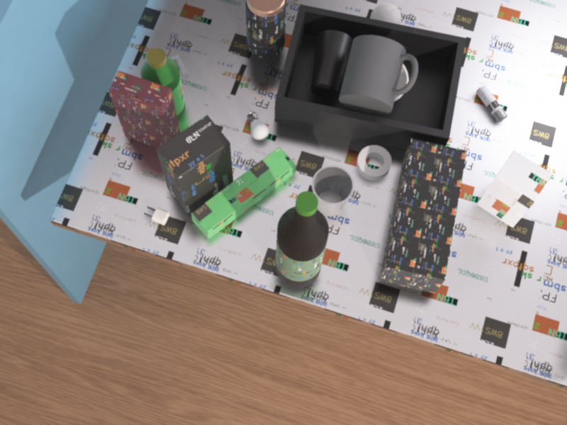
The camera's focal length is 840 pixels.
How far off is the cup @ (332, 189) from the bulb @ (257, 127)?
Answer: 17 centimeters.
what is distance of the cup @ (332, 189) to the camera
Answer: 144 centimeters.
how far away is the bottle @ (301, 241) from the camera in this shot
Answer: 119 centimeters.
Could you work out the distance between the bottle @ (301, 241) and pixel (455, 253)?
Answer: 35 centimeters.
Give me the depth of the bulb @ (257, 127).
Answer: 145 centimeters.
Checking: how far is pixel (455, 253) from my camera right now?
Answer: 142 centimeters.
How far does the mug @ (375, 74) lie from the point of view of this shot?
Answer: 138 centimeters.
